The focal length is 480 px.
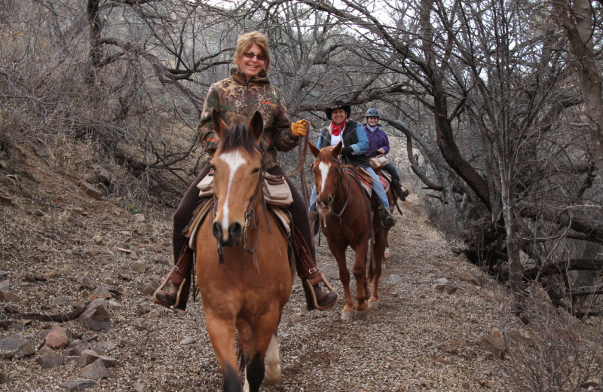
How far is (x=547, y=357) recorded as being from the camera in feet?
12.2

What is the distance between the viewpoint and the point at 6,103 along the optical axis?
6488 mm

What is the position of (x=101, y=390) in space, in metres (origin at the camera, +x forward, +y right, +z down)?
(4.00, -1.67, 1.62)

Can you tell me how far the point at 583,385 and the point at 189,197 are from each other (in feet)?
12.5

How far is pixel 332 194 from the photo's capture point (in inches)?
252

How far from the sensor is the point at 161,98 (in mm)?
13523

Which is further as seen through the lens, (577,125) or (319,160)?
(319,160)

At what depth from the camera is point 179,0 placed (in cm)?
977

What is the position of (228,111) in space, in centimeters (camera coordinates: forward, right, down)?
(398, -61, -71)

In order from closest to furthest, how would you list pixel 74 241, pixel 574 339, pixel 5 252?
pixel 574 339 < pixel 5 252 < pixel 74 241

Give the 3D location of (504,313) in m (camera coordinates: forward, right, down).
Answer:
(4.29, 1.82, 1.06)

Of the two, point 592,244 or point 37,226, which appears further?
point 592,244

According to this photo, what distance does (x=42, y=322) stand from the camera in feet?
16.2

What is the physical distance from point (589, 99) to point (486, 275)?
20.7 ft

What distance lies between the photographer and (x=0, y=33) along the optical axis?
7582 mm

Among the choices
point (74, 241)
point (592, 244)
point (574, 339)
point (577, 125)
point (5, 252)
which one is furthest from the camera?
point (592, 244)

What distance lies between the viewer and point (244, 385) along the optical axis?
408 cm

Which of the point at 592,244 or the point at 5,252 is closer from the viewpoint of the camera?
the point at 5,252

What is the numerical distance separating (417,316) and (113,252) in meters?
4.56

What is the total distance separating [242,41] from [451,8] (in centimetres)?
463

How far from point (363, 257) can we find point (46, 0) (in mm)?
7294

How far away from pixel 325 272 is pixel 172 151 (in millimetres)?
4765

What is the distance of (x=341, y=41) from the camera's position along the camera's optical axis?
31.2ft
